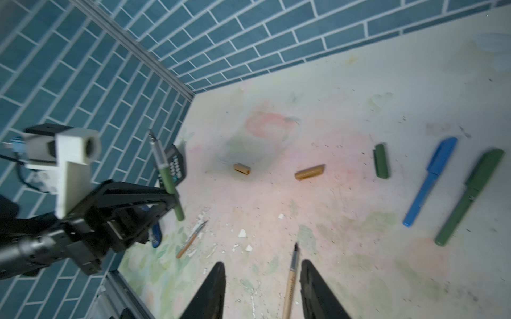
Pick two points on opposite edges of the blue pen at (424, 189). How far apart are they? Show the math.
True span ≈ 14.0 cm
Opposite edges: (406, 226), (450, 137)
Span in pixels = √((450 − 406)² + (226 − 137)²) = 99 px
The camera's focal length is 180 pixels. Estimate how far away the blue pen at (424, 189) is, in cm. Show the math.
Depth = focal length × true span / span in pixels = 180 × 14.0 / 99 = 25.5 cm
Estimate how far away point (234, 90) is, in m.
0.65
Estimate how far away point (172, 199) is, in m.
0.22
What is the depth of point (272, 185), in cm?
40.9
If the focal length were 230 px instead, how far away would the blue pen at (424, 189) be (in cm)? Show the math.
Depth = focal length × true span / span in pixels = 230 × 14.0 / 99 = 32.5 cm
